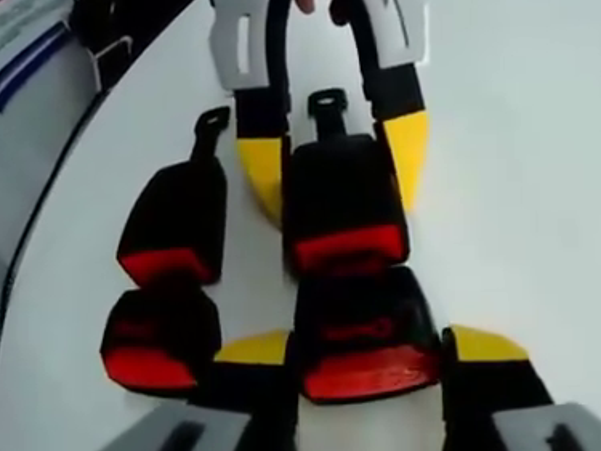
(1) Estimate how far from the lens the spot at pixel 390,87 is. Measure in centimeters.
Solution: 13.3
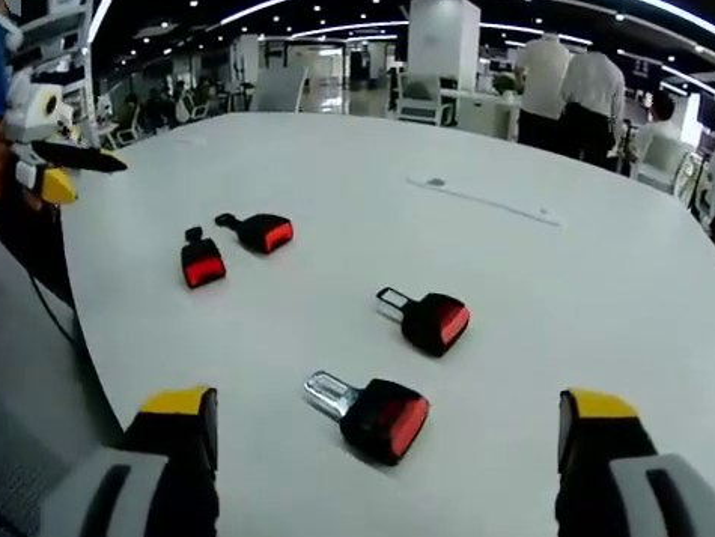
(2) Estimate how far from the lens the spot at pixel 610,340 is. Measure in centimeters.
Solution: 24.7
